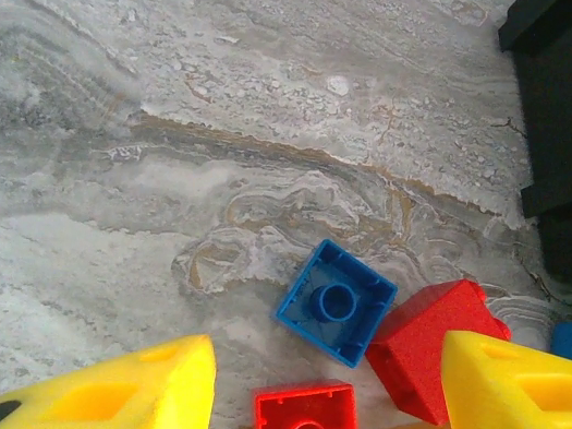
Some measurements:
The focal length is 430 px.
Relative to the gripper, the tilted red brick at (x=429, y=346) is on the right.
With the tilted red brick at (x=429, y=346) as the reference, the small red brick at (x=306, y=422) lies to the left in the picture.
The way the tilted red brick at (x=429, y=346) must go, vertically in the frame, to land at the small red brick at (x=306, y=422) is down.
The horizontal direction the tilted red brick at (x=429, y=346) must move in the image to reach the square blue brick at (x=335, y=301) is left.
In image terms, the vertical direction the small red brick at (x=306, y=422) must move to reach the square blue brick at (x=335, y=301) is up.
